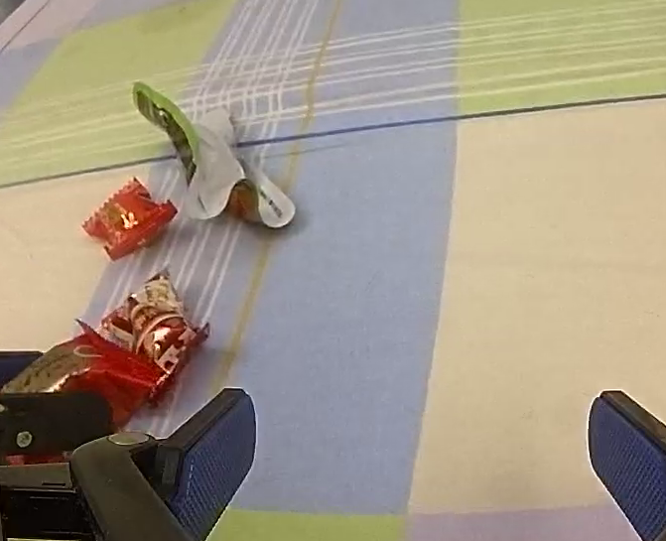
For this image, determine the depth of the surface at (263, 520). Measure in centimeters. 20.9 centimeters.
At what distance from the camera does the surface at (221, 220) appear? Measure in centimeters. 31.0 centimeters.
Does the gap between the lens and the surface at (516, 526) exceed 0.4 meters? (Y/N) N.
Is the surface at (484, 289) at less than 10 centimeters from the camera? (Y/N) N.
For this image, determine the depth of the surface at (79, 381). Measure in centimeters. 23.3 centimeters.
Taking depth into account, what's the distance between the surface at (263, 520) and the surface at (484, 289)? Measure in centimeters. 10.3 centimeters.
